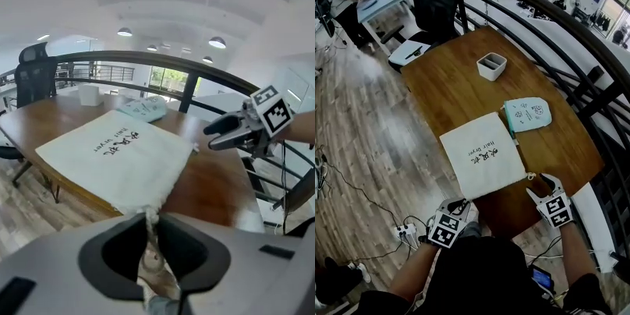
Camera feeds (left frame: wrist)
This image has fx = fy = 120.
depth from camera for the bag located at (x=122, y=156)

22.7cm, roughly.

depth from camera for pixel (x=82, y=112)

38.4cm, roughly.

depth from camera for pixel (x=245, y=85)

53.0cm, roughly.

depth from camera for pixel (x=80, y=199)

16.4cm, roughly.

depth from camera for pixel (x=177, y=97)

71.1cm, roughly.

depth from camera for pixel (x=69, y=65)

310.0cm, roughly.

